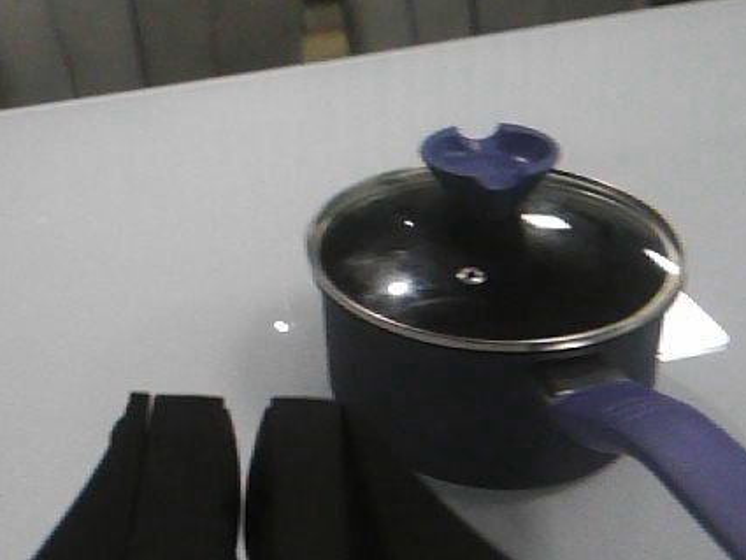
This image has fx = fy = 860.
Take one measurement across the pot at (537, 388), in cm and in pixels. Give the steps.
Actual span ~ 14.3 cm
Opposite edges: (539, 485), (657, 213)
Span in pixels = sqrt((657 - 539)**2 + (485 - 213)**2) = 296 px
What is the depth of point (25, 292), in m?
0.583
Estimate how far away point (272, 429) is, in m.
0.107
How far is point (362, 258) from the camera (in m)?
0.397
